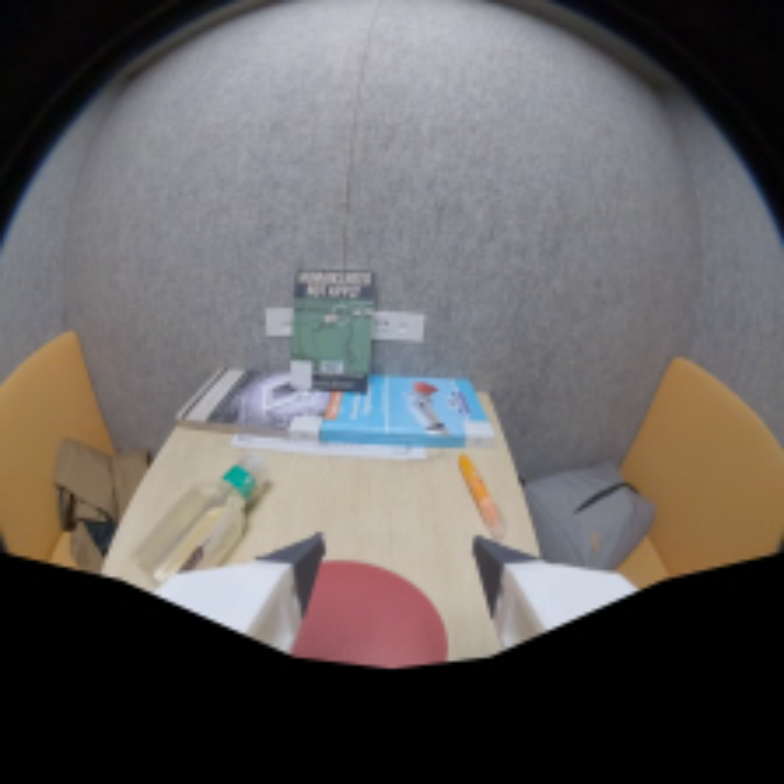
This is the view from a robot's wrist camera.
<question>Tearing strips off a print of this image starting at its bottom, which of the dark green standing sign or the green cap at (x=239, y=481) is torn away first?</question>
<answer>the green cap</answer>
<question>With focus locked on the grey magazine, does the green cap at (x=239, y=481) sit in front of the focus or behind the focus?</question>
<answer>in front of the focus</answer>
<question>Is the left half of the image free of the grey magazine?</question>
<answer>no</answer>
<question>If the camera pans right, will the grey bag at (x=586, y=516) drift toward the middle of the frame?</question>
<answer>yes</answer>
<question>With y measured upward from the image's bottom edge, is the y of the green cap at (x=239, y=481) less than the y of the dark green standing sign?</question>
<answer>yes</answer>
